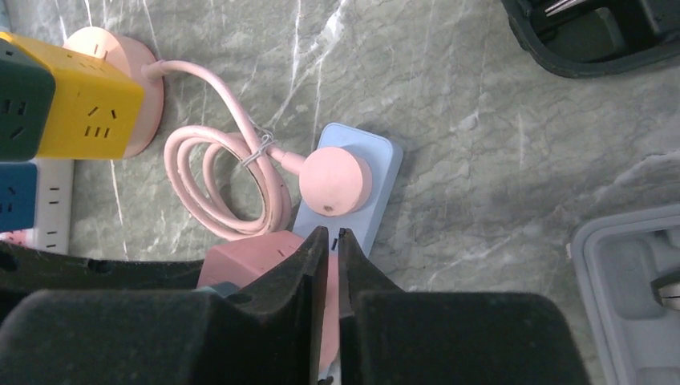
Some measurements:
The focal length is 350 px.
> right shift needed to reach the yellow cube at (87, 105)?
No
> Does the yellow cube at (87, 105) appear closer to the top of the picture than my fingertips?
Yes.
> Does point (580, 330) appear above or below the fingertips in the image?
Point (580, 330) appears below the fingertips in the image.
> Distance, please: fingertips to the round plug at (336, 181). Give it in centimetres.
Looks like 3.5 centimetres.
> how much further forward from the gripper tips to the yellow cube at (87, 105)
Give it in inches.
Around 3.9 inches forward.
